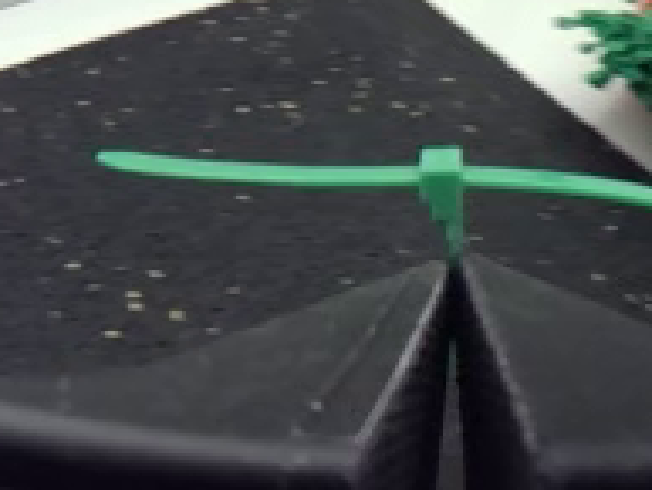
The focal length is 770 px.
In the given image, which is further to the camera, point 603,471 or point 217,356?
point 217,356

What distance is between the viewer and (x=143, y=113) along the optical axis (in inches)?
17.26

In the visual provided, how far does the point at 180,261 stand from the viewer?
0.377 metres

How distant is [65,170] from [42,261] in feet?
0.205

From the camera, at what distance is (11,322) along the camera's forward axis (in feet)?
1.105

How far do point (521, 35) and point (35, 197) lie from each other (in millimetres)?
391

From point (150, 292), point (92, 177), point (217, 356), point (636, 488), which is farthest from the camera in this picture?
point (92, 177)

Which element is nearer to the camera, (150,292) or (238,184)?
(150,292)

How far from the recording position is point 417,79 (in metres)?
0.502

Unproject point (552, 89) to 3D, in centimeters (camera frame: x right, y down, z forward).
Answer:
(16.5, -11.1, 53.3)

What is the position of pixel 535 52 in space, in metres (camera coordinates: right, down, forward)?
(0.162, -0.147, 0.562)

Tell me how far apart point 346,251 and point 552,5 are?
14.09 inches

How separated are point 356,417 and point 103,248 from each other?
34.2 centimetres

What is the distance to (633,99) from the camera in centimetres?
53.8

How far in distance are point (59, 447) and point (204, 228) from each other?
35.5 centimetres

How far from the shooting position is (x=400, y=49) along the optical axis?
52.0 centimetres

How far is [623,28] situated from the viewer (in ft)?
1.443

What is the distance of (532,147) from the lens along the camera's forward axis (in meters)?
0.474

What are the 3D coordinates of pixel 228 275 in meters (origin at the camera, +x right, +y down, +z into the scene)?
(-0.048, 0.016, 0.376)

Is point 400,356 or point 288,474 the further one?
point 400,356

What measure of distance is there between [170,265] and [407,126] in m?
0.179

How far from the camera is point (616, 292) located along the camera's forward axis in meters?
0.404

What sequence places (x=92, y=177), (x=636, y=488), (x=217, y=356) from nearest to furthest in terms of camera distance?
1. (x=636, y=488)
2. (x=217, y=356)
3. (x=92, y=177)
